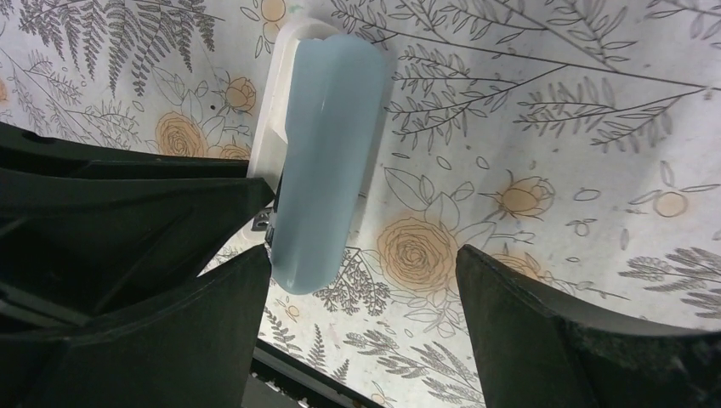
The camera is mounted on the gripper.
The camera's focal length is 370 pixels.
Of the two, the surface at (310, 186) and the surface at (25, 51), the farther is the surface at (25, 51).
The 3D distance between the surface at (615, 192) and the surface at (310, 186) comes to 0.111 metres.
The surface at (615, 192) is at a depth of 0.133 metres.
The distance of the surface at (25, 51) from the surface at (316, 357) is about 0.273 metres.
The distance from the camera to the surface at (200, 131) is 0.201 metres.
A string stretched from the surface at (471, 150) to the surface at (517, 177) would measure 0.021 metres.
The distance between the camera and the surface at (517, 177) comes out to 0.144 metres.
